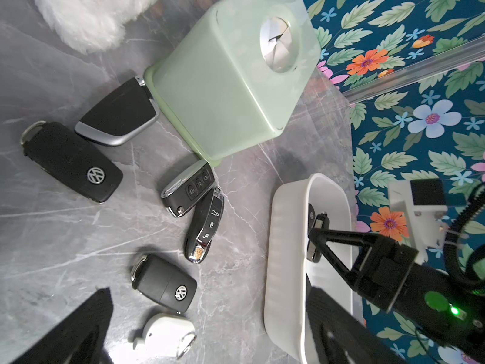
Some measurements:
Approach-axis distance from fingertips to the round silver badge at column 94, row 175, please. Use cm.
about 8.2 cm
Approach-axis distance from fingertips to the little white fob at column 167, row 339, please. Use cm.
about 4.4 cm
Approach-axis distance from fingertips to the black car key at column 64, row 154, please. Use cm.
about 7.9 cm
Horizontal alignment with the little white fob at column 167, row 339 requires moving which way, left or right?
left
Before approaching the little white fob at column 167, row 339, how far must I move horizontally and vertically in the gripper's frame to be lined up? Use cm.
left by 4.2 cm, then down by 11.6 cm
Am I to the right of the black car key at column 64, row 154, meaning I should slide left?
yes
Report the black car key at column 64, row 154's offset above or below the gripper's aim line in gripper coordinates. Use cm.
up by 3.8 cm
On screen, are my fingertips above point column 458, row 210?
no
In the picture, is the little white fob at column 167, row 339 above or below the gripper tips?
below
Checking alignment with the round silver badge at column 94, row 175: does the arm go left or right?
left
